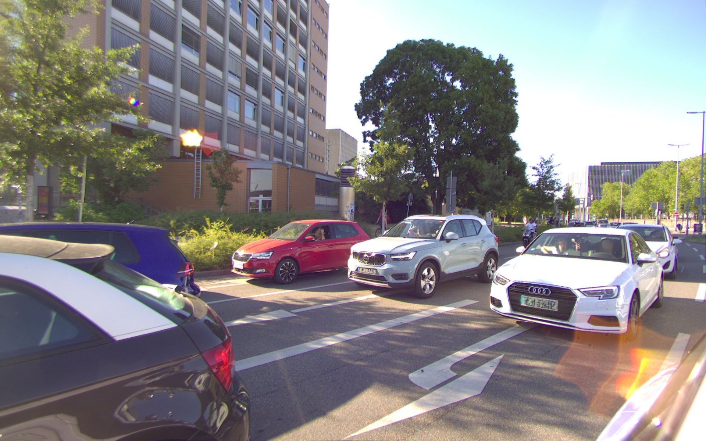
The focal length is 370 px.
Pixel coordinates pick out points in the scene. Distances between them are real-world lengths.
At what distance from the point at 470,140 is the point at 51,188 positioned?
3119cm

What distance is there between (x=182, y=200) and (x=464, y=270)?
2626cm

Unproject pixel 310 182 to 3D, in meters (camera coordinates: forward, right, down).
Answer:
(32.28, -3.30, -2.89)

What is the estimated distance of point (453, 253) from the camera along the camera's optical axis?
7685 millimetres

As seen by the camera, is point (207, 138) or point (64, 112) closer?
point (64, 112)

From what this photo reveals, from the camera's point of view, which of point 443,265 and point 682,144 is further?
point 682,144

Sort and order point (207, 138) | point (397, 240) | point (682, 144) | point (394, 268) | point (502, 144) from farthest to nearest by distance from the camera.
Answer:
point (682, 144), point (207, 138), point (502, 144), point (397, 240), point (394, 268)

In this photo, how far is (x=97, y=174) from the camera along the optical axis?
2491 cm

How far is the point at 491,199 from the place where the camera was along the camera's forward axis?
23.5 meters

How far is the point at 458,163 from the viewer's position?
31521mm

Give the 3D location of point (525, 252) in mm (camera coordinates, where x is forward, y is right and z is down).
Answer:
(6086, 2956, 579)

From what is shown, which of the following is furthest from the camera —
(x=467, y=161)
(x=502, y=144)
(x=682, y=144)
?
(x=682, y=144)

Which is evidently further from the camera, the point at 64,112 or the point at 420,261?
the point at 64,112

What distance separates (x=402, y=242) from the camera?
7.09m

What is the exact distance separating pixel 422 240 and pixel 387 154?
28.3 feet

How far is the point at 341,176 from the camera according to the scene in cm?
2280

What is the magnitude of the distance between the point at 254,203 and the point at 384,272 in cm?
2368

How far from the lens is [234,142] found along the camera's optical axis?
41.6m

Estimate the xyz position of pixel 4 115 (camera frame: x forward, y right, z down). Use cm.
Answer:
(711, -670, -189)

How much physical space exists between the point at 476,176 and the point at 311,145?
104 feet

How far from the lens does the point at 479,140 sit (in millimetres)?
34545

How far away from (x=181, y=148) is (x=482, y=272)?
35442mm

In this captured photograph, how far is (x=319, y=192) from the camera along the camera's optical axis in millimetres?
34359
